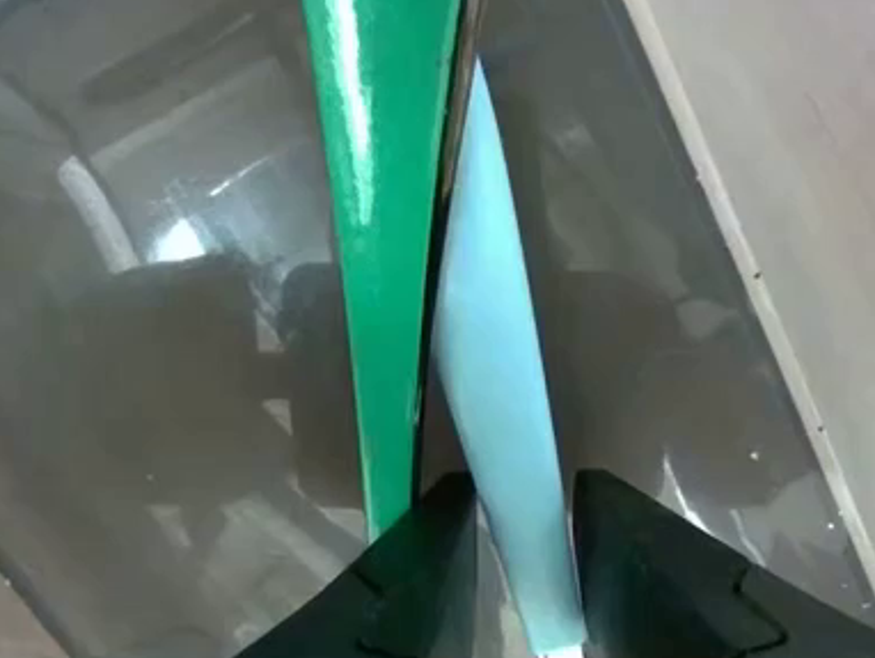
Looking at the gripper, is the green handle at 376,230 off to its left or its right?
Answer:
left
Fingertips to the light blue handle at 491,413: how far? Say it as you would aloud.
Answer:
one inch
